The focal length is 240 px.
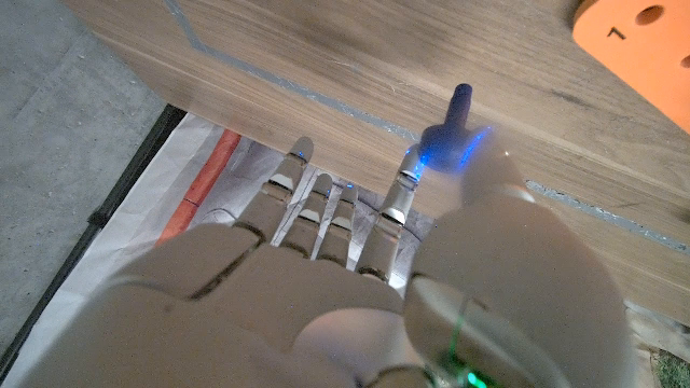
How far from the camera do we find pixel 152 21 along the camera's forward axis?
0.937ft

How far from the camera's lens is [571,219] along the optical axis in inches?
12.89

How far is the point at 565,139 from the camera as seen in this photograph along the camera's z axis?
8.44 inches

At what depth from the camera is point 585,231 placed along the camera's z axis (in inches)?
13.39

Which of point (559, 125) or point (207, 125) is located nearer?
point (559, 125)

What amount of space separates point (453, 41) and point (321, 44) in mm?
114

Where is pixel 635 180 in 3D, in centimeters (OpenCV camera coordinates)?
(26.8, -1.9, 22.6)

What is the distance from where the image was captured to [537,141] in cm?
22.9

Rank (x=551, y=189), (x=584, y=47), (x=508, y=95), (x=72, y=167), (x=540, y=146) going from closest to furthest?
(x=584, y=47)
(x=508, y=95)
(x=540, y=146)
(x=551, y=189)
(x=72, y=167)

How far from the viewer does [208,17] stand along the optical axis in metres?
0.246

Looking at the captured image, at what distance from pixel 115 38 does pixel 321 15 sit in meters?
0.369

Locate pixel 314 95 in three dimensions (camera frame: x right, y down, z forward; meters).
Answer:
(-0.043, -0.122, 0.296)

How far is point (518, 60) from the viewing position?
0.557 feet

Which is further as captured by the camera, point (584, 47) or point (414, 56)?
point (414, 56)

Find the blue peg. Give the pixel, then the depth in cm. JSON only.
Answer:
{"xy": [458, 107], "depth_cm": 13.8}

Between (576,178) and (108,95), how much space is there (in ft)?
2.322

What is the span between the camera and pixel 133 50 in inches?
14.46

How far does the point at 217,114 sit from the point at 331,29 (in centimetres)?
36.9
